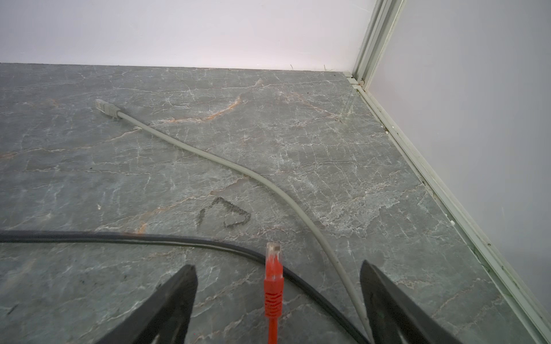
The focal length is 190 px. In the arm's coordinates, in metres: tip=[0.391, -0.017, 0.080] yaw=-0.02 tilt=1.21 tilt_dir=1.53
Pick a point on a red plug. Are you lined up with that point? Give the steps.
Red plug: at (273, 283)
Spot straight below the gripper: (272, 296)
Offset right in the image ~ 0.001 m
Offset up in the image ~ 0.006 m
Image right, in the arm's axes = (cos(yaw), sin(yaw)) = (cos(-0.02), sin(-0.02)) = (1.000, -0.020)
Image up, in the arm's axes = (-sin(yaw), cos(yaw)) = (0.020, 1.000)
Move = offset right * image right + offset up * image up = 0.001 * (1.000, -0.020) + 0.006 * (0.020, 1.000) = (0.001, 0.006) m
Goal = tip + move = (0.391, -0.017) + (0.001, 0.006) = (0.392, -0.011) m
Length of the move = sqrt(0.001**2 + 0.006**2) = 0.006 m
Lined up (within 0.02 m)? 0.006 < 0.02, so yes
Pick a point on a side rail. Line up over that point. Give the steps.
Side rail: at (444, 193)
Spot straight below the gripper: (272, 296)
Offset right in the image ~ 0.206 m
Offset up in the image ~ 0.105 m
Image right, in the arm's axes = (cos(yaw), sin(yaw)) = (cos(-0.02), sin(-0.02)) = (1.000, -0.020)
Image up, in the arm's axes = (-sin(yaw), cos(yaw)) = (0.020, 1.000)
Move = offset right * image right + offset up * image up = 0.206 * (1.000, -0.020) + 0.105 * (0.020, 1.000) = (0.208, 0.101) m
Goal = tip + move = (0.391, -0.017) + (0.208, 0.101) = (0.599, 0.084) m
Length of the move = sqrt(0.208**2 + 0.101**2) = 0.231 m
Lined up to begin with (within 0.02 m)? 0.231 >= 0.02, so no
